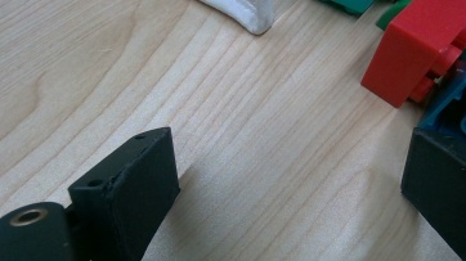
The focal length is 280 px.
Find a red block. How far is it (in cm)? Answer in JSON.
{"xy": [429, 35], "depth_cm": 8.7}
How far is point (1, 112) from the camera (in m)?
0.111
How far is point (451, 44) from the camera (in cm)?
9.6
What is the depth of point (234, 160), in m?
0.104
